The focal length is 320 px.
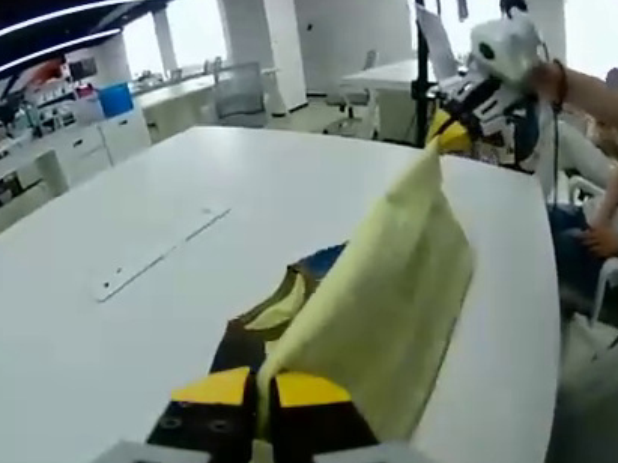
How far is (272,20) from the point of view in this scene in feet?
11.921

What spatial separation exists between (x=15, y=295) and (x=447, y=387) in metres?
0.682

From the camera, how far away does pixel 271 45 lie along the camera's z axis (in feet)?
12.411

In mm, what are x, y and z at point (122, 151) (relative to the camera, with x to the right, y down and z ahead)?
(-1408, -637, 2076)

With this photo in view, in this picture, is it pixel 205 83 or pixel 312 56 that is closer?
pixel 205 83

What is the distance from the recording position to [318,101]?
4988 millimetres

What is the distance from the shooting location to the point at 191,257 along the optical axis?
1.517 ft

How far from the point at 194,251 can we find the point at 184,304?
0.115 metres

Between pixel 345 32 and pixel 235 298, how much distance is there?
504.2cm

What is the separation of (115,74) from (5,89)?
256.9cm

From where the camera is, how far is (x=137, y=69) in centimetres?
544.7

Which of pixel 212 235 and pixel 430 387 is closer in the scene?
pixel 430 387

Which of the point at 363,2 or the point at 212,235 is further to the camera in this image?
the point at 363,2

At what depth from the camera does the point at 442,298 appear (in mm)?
296

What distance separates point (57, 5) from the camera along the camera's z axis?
8.845ft

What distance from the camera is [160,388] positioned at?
10.77 inches

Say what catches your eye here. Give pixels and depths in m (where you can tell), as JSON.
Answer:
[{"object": "desk", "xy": [18, 351], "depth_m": 0.286}, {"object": "garment", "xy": [382, 290]}]

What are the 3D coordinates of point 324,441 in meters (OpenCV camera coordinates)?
(0.006, 0.054, 0.069)
